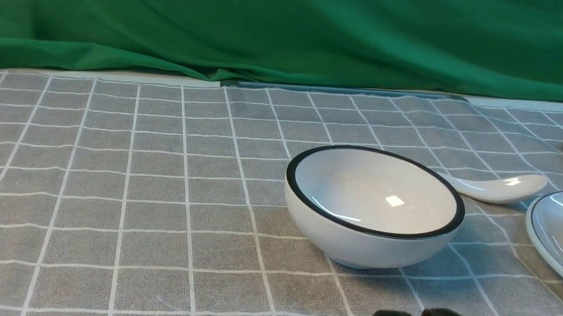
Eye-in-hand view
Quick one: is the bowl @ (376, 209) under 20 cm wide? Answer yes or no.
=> Yes
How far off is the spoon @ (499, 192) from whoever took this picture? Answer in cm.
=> 43.2
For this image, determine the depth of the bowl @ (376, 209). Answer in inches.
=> 14.6
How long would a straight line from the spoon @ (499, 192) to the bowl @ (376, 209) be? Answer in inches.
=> 5.3
